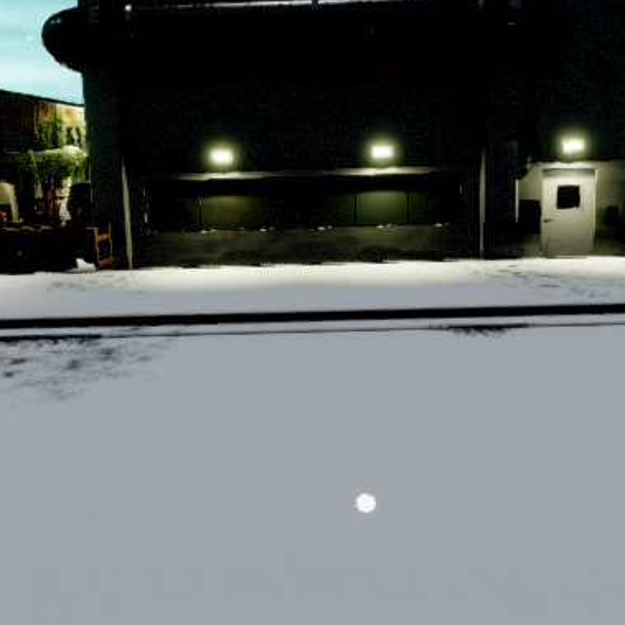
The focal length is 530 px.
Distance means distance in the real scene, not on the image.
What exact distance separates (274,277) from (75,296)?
4.30 meters

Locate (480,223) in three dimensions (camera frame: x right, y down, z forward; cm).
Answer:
(476, -260, 1491)

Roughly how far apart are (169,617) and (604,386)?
5.14 meters

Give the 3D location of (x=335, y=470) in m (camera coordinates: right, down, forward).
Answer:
(0.18, 1.25, 4.49)

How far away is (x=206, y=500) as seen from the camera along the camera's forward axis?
162 inches

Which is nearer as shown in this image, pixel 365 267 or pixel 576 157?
pixel 365 267

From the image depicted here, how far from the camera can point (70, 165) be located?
30.7m

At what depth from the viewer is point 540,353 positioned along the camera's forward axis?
733cm

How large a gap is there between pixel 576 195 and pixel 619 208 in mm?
1246

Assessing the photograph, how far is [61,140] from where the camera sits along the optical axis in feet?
100

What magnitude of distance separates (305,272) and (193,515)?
9307mm

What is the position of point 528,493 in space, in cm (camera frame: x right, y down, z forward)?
(158, 130, 413)

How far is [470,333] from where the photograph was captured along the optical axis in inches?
328

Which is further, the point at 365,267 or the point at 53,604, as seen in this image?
the point at 365,267

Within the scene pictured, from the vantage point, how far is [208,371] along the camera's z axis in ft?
22.5

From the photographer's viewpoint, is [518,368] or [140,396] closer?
[140,396]

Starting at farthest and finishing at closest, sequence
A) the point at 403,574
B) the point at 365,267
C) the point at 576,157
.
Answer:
the point at 576,157 > the point at 365,267 > the point at 403,574

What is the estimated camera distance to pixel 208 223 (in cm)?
1498

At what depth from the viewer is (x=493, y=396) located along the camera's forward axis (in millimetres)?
5916

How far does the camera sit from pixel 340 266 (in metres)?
13.8

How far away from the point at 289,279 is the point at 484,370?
6079mm

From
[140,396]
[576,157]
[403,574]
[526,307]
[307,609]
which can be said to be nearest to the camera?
[307,609]

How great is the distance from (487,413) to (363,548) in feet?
8.02
